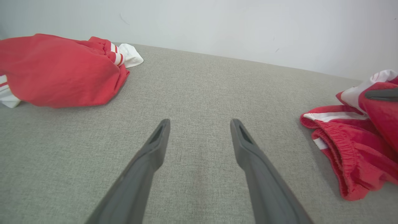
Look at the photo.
The 3D distance between the spot at (x=130, y=194) and the garment near (x=351, y=150) comes to 8.9 inches.
The 3D distance between the spot at (x=240, y=116) and the spot at (x=123, y=111) comes to 6.5 inches.
The 3D distance between the spot at (x=294, y=153) and the spot at (x=117, y=159) comes to 8.4 inches.
The 3D distance between the spot at (x=227, y=107) and the spot at (x=96, y=15) comes to 21.6 inches.
The spot at (x=240, y=116) is at a depth of 8.8 inches.
